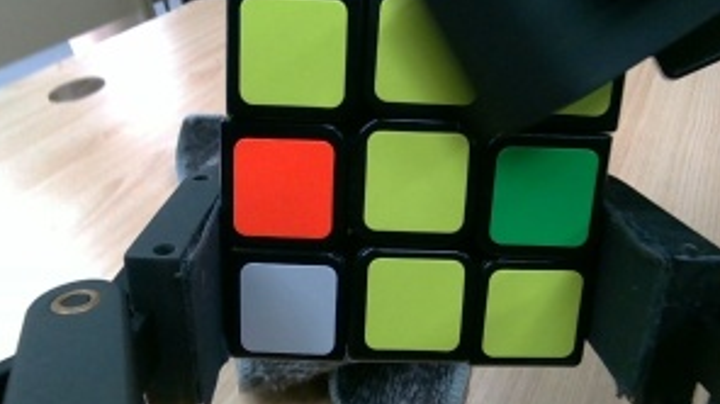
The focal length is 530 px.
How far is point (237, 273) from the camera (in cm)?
8.6
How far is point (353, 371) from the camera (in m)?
0.195
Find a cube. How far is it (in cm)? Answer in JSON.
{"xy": [417, 181], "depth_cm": 8.0}
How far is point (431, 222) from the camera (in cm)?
8.2
